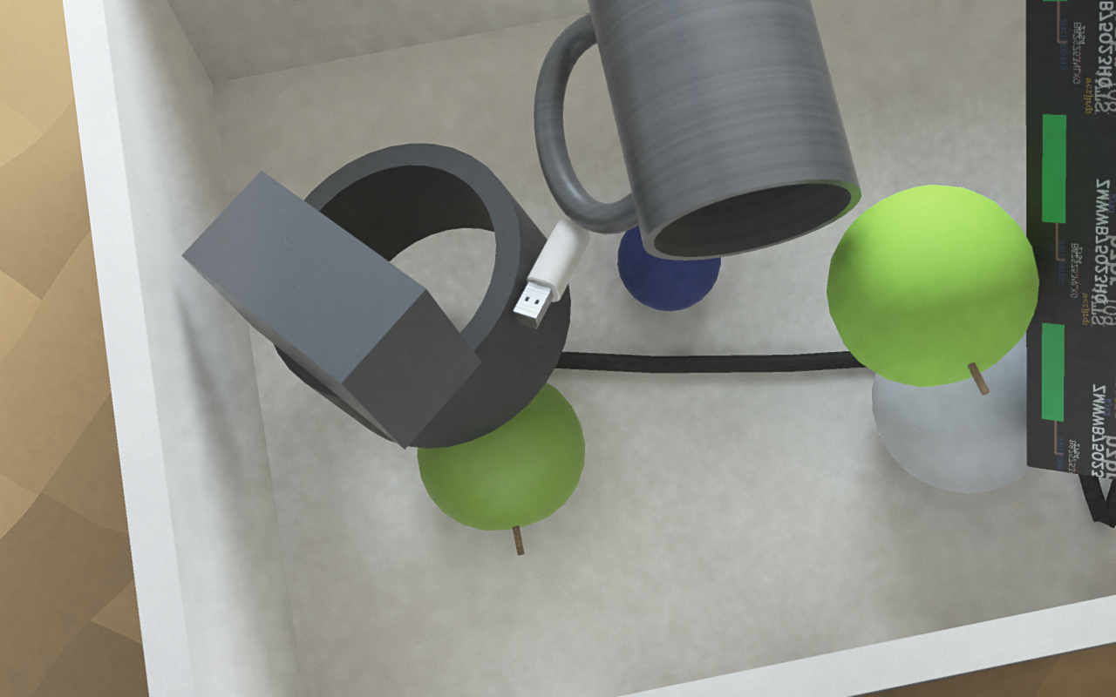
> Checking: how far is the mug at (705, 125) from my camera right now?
42.4 cm.
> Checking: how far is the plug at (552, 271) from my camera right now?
48.2 cm.
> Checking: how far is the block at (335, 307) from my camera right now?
43.9 cm.
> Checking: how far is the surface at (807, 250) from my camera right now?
59.8 cm.
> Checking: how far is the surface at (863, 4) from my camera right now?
62.5 cm.
